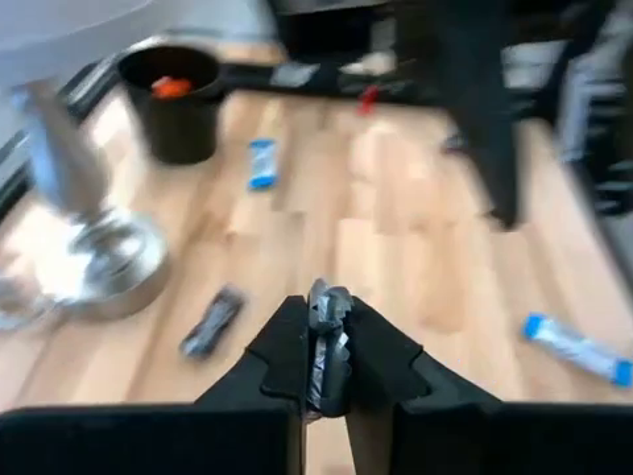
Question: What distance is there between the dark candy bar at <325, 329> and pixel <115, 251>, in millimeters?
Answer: 376 millimeters.

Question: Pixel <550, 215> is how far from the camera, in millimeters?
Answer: 567 millimeters.

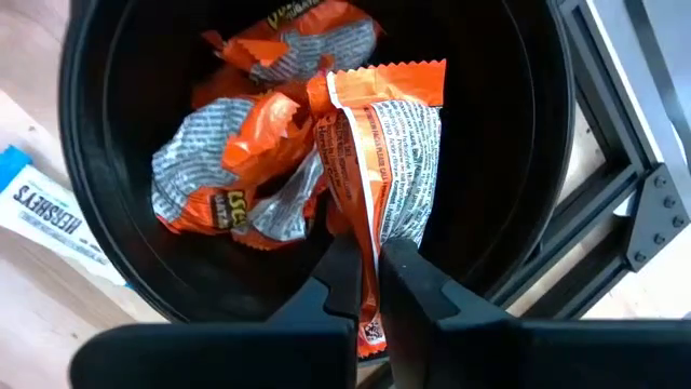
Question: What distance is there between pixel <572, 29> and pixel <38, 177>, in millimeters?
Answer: 314 millimeters.

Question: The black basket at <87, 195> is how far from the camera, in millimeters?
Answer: 88 millimeters.

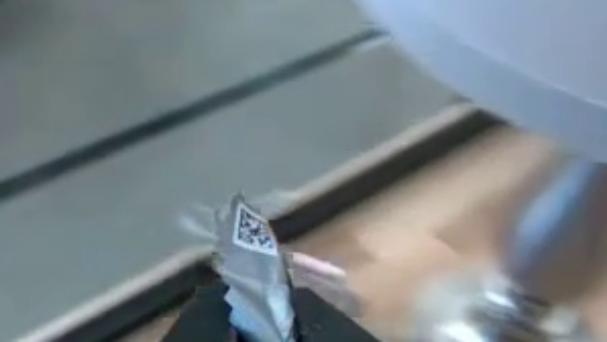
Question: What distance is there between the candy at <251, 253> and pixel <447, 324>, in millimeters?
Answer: 353 millimeters.

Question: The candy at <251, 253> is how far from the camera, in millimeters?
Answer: 100 millimeters.

